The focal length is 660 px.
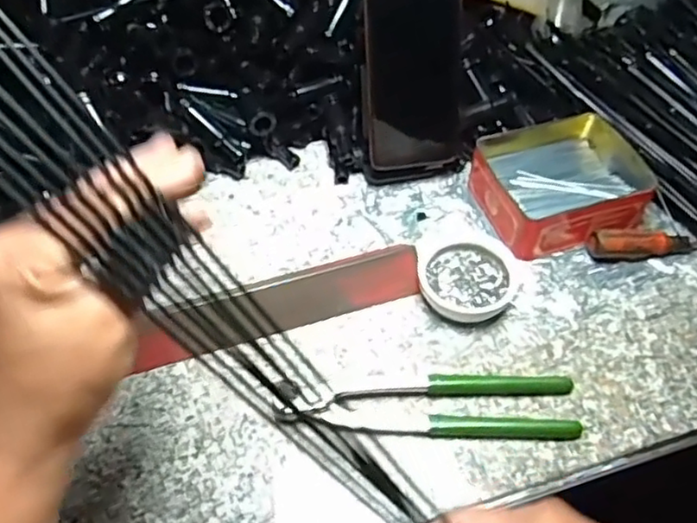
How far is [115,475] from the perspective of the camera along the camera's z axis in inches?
16.37

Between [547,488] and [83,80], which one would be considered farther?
[83,80]

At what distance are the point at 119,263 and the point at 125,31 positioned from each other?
1.257ft

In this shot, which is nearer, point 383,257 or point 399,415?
point 399,415

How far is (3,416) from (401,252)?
31.7cm

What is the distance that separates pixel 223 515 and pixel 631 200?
1.263 feet

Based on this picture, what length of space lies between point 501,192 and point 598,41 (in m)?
0.221

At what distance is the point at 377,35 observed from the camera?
52.0 cm

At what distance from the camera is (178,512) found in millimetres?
403

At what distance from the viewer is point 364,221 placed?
1.820 ft

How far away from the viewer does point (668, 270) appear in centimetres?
52.3

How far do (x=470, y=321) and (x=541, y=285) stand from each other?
2.79 inches

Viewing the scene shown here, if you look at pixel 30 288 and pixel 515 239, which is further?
pixel 515 239

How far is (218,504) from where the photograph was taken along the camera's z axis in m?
0.406

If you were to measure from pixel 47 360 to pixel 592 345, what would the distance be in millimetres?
376

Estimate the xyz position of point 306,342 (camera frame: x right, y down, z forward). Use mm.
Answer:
(-31, 59, 476)

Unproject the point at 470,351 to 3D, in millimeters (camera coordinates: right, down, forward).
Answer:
(88, 65, 475)

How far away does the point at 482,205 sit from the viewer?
22.00 inches

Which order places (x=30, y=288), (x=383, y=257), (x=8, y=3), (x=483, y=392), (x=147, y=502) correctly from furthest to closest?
(x=8, y=3) → (x=383, y=257) → (x=483, y=392) → (x=147, y=502) → (x=30, y=288)

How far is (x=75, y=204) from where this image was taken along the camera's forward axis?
0.796 feet

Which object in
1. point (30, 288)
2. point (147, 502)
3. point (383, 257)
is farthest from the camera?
point (383, 257)

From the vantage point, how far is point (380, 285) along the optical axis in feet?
1.632

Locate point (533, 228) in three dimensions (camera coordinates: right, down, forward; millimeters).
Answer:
(143, -25, 509)
